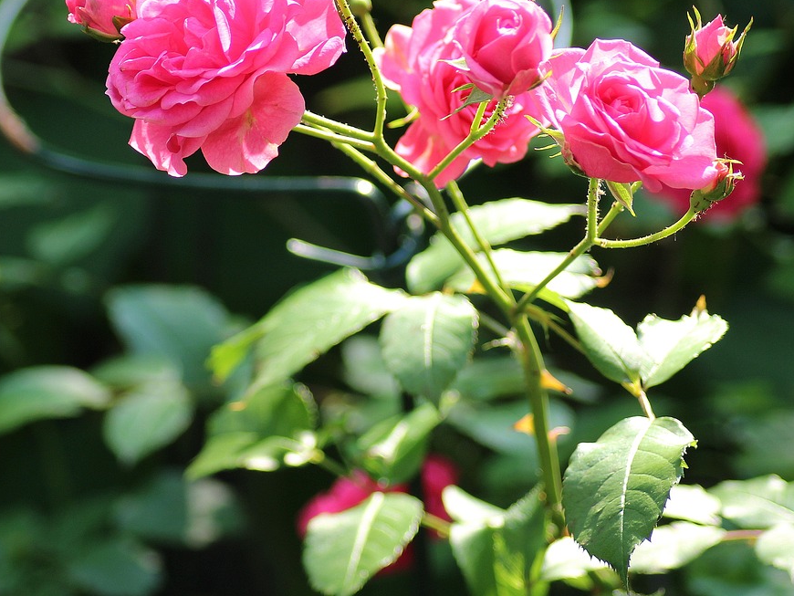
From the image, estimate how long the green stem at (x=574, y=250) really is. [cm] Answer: 3.8 cm.
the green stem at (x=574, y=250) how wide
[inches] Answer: 0.1 in.
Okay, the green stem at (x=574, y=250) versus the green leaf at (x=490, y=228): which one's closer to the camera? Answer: The green stem.
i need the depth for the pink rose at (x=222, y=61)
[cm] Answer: 32.8 cm.
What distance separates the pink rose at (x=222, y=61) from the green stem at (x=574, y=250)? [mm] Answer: 101 mm.
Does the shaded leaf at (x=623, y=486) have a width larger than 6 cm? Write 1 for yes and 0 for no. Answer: 0
